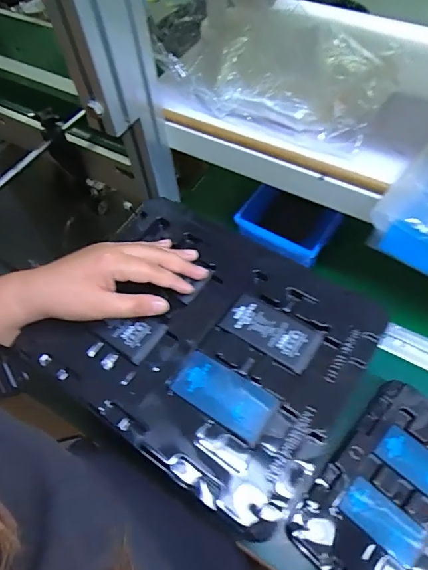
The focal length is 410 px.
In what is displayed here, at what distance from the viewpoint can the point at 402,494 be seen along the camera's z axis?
1.463 ft

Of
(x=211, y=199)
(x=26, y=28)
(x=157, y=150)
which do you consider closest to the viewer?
(x=157, y=150)

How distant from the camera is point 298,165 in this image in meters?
0.441

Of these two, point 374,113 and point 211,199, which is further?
point 211,199

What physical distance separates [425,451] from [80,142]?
2.212 ft

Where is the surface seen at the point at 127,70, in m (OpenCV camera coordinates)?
(-0.098, -0.243, 0.467)

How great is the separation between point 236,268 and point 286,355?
0.338 ft

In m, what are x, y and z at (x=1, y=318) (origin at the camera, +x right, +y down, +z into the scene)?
(-0.181, 0.029, 0.353)

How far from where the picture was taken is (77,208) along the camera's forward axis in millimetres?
1101

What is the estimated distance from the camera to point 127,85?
48.1cm

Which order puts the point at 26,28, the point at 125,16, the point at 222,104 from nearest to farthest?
1. the point at 125,16
2. the point at 222,104
3. the point at 26,28

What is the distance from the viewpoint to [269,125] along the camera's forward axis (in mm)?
449

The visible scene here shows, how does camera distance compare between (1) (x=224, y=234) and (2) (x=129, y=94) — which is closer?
(1) (x=224, y=234)

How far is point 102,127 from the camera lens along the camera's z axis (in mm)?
427

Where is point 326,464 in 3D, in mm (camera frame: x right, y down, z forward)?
(127, 203, 468)

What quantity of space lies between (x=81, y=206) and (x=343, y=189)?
834 mm

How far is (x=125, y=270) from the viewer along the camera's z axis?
0.359 metres

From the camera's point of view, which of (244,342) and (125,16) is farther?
(125,16)

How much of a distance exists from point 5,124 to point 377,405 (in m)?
0.784

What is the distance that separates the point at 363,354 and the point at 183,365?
15.6 cm

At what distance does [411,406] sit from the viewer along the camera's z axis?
48.9 cm

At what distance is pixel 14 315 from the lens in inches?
13.99

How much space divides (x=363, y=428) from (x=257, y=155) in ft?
1.104
